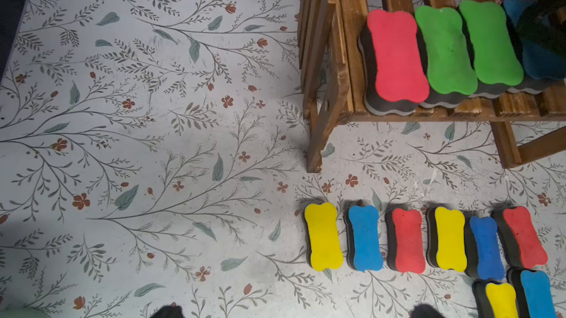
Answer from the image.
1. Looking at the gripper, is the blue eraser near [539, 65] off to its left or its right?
right
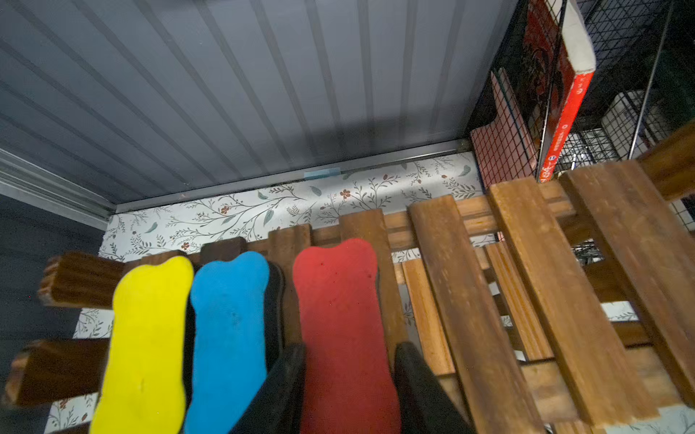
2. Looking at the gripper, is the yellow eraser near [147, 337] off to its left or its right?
left
